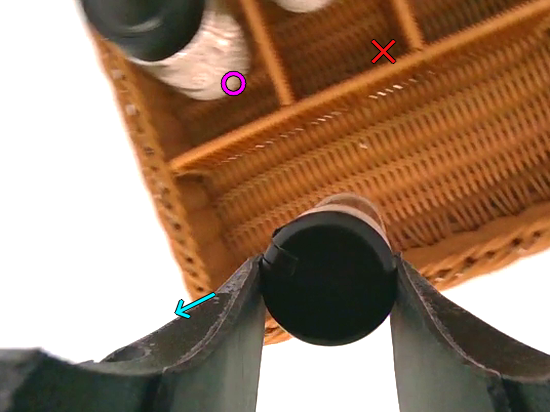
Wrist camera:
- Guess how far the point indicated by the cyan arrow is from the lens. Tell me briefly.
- Close to 35.4 centimeters.
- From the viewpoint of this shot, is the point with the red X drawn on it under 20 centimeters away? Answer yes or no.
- no
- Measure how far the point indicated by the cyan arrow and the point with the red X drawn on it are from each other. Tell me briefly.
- approx 24.9 centimeters
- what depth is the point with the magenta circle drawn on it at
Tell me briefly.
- Its depth is about 32.4 centimeters.
